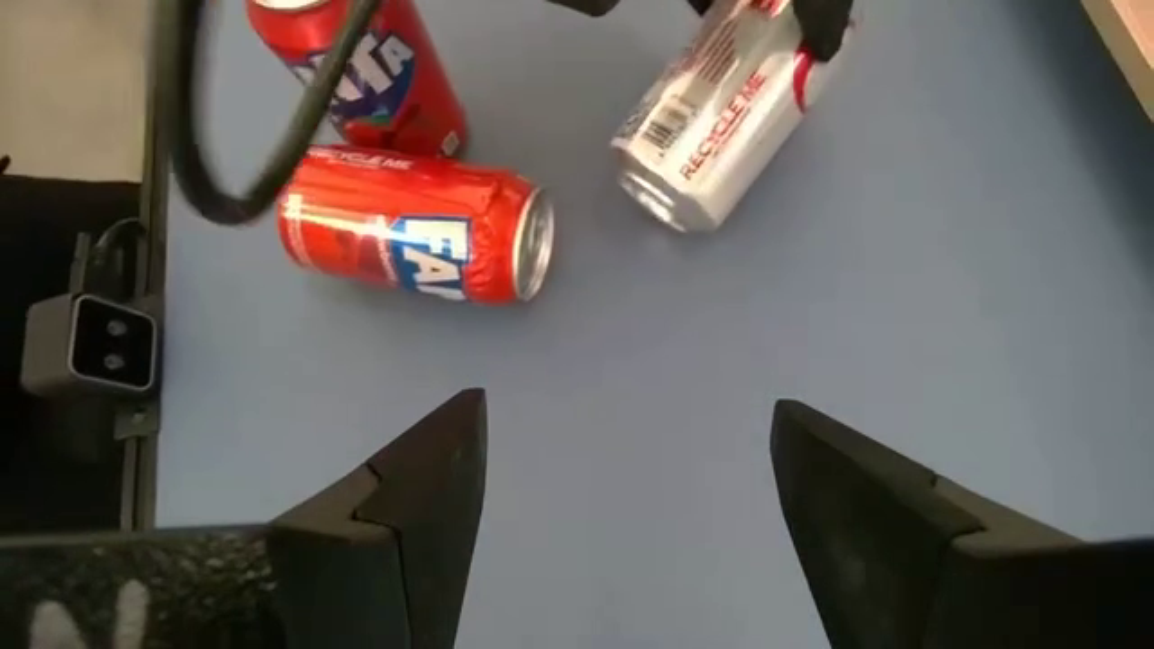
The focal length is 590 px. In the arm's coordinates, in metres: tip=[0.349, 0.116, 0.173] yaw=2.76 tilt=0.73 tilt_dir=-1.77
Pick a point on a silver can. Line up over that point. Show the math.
Silver can: pixel (713, 116)
Where the gripper would land: (662, 493)
Gap right in the picture ≈ 0.030 m
Gap up in the picture ≈ 0.142 m
Picture right, in the arm's axes = (cos(yaw), sin(yaw)) = (cos(2.76), sin(2.76)) = (-0.928, 0.372)
Picture up, in the arm's axes = (-sin(yaw), cos(yaw)) = (-0.372, -0.928)
Move = gap right × picture right + gap up × picture up = 0.030 × (-0.928, 0.372) + 0.142 × (-0.372, -0.928) = (-0.081, -0.121) m
New position = tip + move = (0.349, 0.116) + (-0.081, -0.121) = (0.268, -0.005) m
Distance to move = √((-0.081)² + (-0.121)²) = 0.146 m
Already lined up (within 0.02 m)? 0.146 ≥ 0.02, so no
